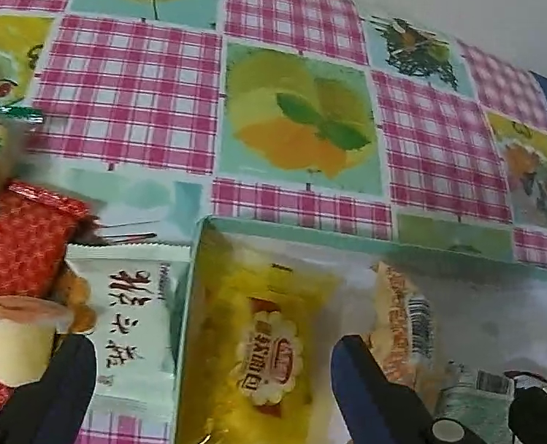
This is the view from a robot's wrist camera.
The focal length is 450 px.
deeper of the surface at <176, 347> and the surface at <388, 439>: the surface at <176, 347>
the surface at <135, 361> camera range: 20 cm
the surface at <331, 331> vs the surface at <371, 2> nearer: the surface at <331, 331>
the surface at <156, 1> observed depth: 32 cm
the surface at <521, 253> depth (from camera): 33 cm
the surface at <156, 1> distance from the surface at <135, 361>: 27 cm
